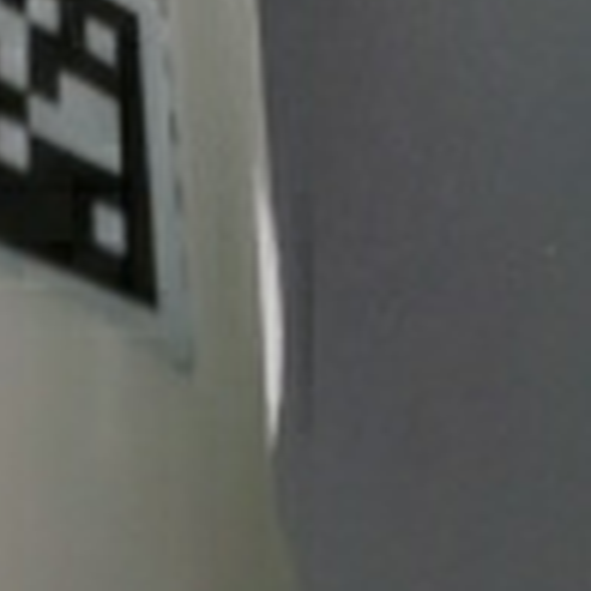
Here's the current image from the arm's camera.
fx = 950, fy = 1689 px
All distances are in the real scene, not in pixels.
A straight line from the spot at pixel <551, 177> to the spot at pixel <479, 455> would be 3 centimetres long.
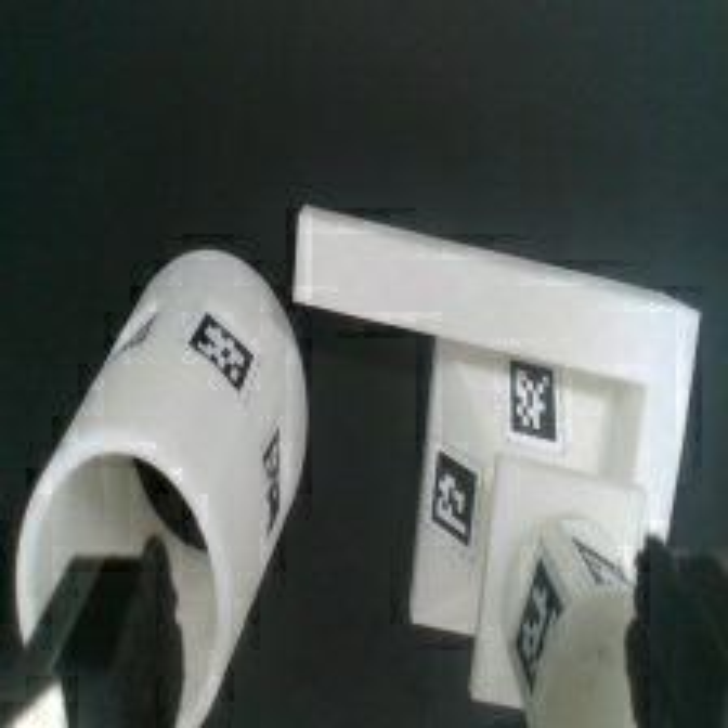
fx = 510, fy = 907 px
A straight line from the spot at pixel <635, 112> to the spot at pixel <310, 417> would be 17 centimetres long.
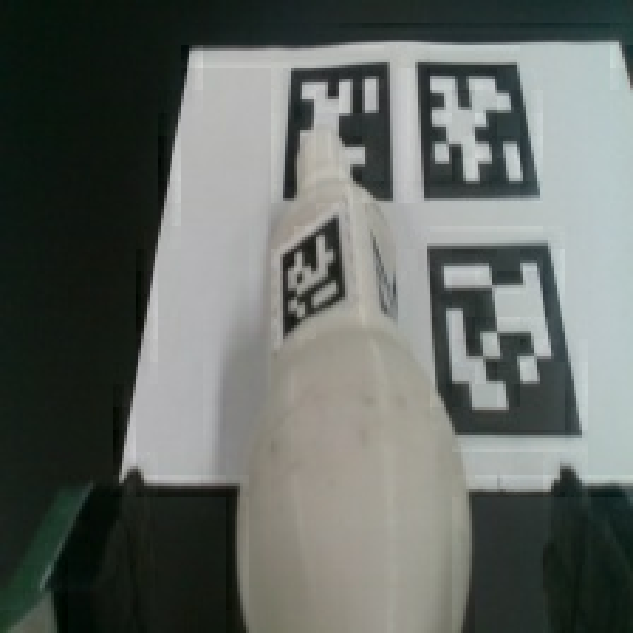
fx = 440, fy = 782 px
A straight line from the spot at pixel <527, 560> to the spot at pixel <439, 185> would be 9 centimetres long.
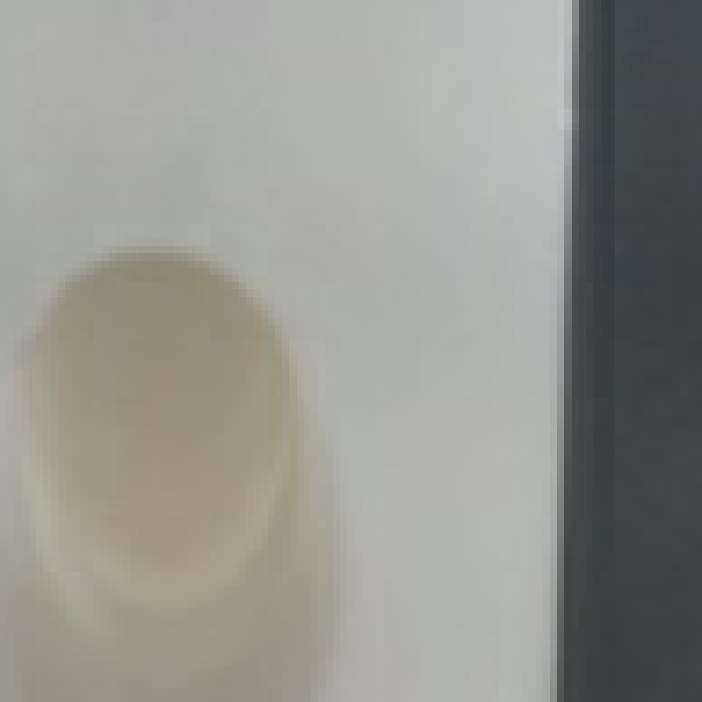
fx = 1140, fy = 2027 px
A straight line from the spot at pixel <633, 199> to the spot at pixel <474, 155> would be 7 centimetres long.
